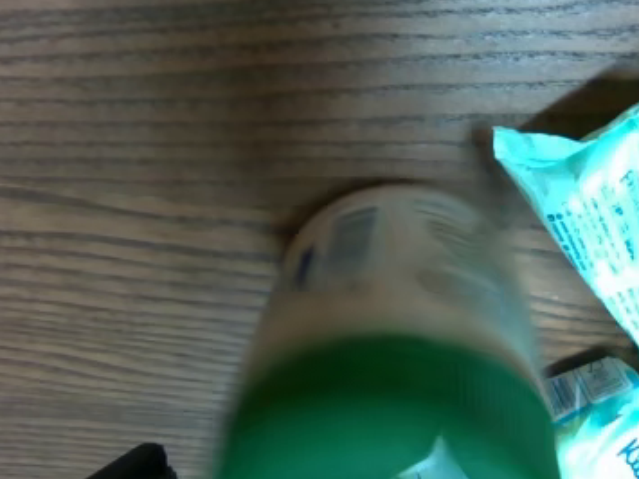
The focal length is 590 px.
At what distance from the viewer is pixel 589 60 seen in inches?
5.73

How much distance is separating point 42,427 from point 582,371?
180 millimetres

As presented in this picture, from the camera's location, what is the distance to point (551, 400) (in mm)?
172

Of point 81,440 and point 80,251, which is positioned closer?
point 80,251

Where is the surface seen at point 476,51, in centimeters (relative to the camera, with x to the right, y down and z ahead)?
(4.0, -4.8, 14.8)

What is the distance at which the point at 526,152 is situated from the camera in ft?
0.433

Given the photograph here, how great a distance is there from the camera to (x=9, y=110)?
167mm

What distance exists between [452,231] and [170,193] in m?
0.080

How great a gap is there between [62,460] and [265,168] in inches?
5.17

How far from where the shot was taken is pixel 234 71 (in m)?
0.156

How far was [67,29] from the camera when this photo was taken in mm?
157

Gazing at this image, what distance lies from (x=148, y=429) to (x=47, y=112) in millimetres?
106

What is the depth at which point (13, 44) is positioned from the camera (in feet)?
0.525

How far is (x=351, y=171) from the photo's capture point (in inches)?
6.41

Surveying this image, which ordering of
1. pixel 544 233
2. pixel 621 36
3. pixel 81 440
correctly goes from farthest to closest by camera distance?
pixel 81 440 → pixel 544 233 → pixel 621 36

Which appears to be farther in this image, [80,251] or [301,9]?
[80,251]

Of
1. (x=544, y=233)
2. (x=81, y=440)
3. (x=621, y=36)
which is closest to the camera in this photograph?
(x=621, y=36)

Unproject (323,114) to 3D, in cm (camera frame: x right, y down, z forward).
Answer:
(0.1, -3.3, 15.8)

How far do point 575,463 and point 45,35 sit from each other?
183mm

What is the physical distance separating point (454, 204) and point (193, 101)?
0.247 feet

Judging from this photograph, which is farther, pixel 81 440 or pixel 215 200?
pixel 81 440

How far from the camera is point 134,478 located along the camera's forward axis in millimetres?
83

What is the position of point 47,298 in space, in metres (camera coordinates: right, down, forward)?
(-0.082, 0.018, 0.187)
